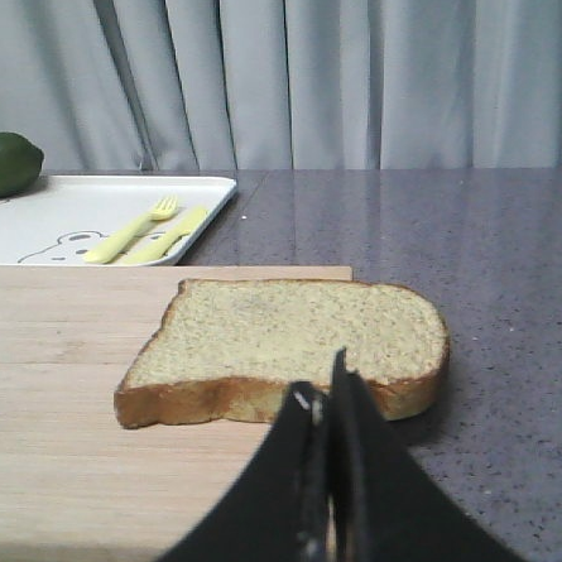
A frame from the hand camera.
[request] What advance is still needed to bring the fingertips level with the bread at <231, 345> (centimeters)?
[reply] 15.4cm
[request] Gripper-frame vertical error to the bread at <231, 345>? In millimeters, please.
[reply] 68mm down
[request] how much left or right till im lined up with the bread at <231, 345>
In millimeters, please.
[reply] 43mm left
